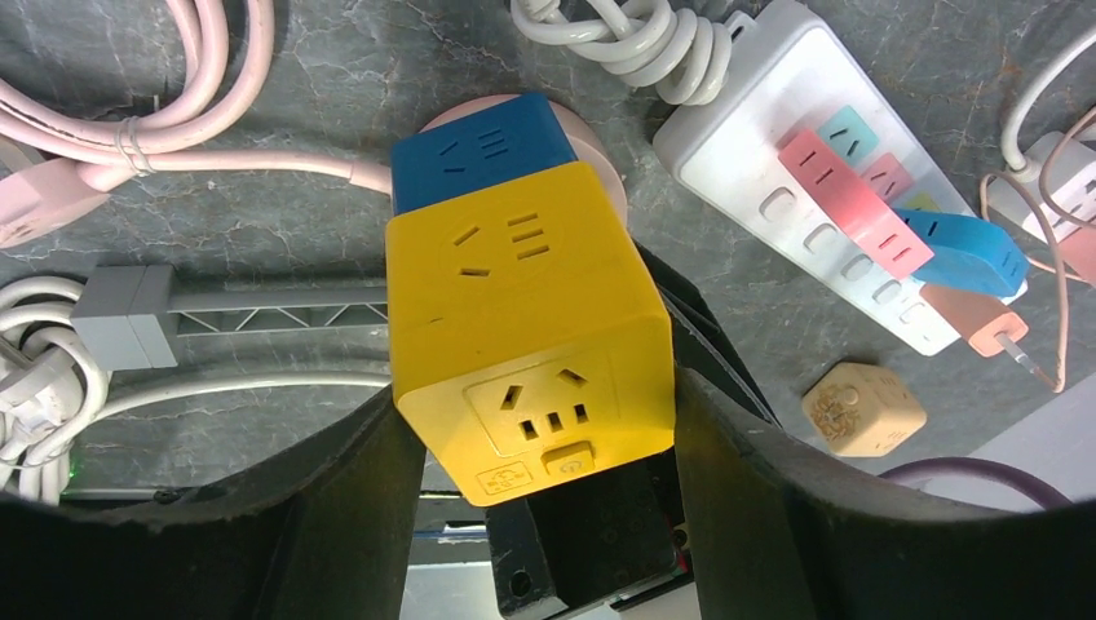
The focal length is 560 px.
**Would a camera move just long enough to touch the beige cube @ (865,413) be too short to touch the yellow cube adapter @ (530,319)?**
no

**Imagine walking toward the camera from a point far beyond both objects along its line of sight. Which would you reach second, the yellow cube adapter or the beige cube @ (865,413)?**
the yellow cube adapter

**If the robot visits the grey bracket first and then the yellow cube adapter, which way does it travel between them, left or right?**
right

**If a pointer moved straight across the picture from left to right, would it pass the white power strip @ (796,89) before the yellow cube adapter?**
no

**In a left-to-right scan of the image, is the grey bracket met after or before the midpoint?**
before

